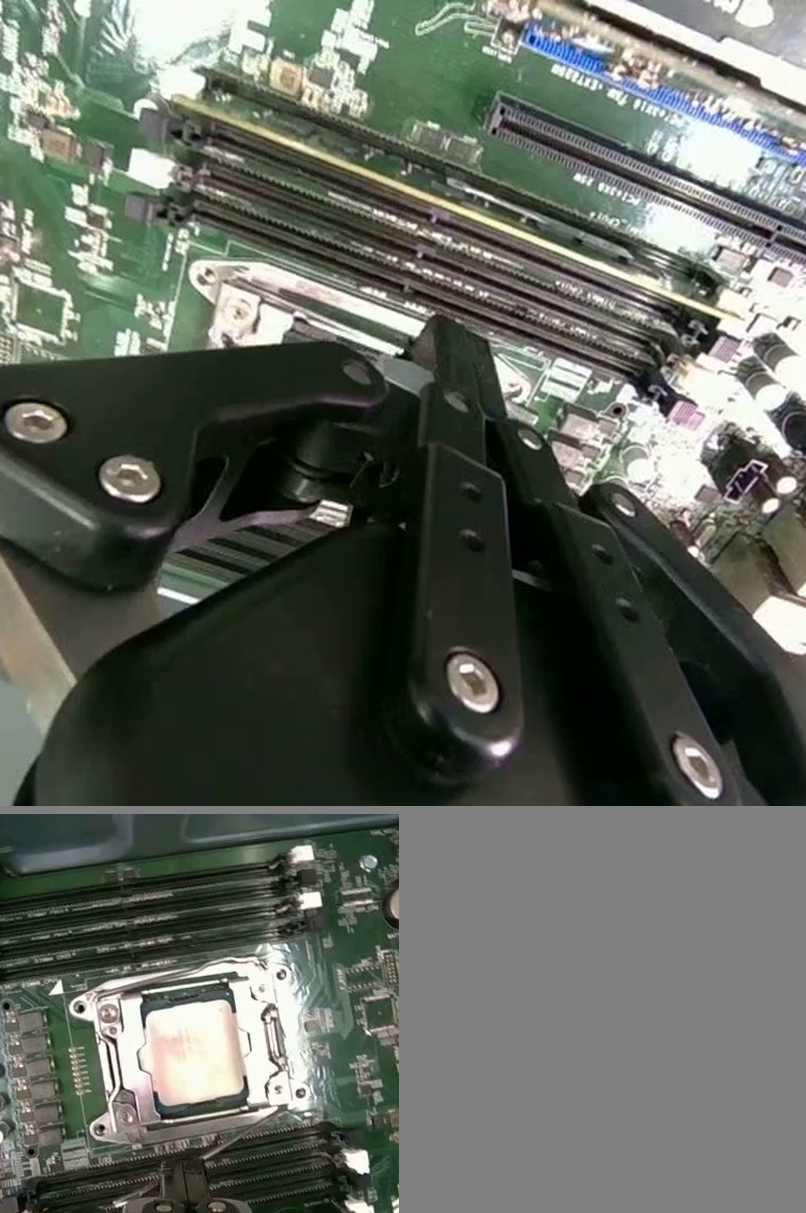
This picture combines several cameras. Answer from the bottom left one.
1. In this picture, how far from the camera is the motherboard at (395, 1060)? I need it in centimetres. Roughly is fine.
Roughly 21 cm.
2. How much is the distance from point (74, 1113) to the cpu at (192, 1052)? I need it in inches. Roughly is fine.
I'd say 2 in.
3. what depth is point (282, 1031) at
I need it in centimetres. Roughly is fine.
Somewhere near 20 cm.
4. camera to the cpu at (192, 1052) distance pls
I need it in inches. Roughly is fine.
It's roughly 7 in from the lens.
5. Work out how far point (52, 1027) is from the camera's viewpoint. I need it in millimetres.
I'd estimate 185 mm.
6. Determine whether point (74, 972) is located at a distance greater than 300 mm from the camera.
no
